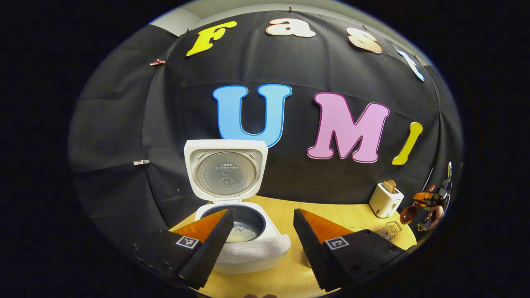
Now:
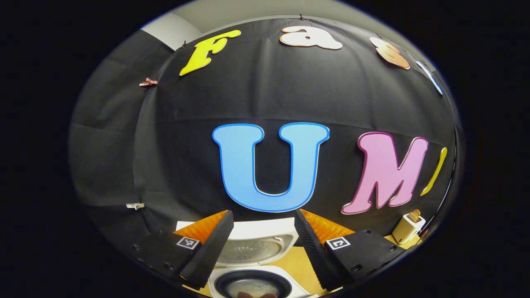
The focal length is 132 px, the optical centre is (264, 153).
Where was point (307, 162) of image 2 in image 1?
[276, 110]
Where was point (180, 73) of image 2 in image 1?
[187, 54]
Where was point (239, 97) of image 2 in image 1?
[232, 69]
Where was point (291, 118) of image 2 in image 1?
[266, 81]
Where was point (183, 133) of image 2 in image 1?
[189, 95]
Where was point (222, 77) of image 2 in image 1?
[221, 56]
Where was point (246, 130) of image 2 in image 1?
[236, 90]
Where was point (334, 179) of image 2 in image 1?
[297, 123]
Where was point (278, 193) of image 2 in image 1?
[257, 133]
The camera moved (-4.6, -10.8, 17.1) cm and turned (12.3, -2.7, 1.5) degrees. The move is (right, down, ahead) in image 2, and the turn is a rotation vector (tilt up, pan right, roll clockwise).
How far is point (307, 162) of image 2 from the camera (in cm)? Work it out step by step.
In image 1: (276, 110)
Lens distortion: too large to triangulate
Depth ≈ 33.9 cm
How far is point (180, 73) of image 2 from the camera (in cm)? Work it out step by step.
In image 1: (187, 54)
Lens distortion: too large to triangulate
Depth ≈ 40.6 cm
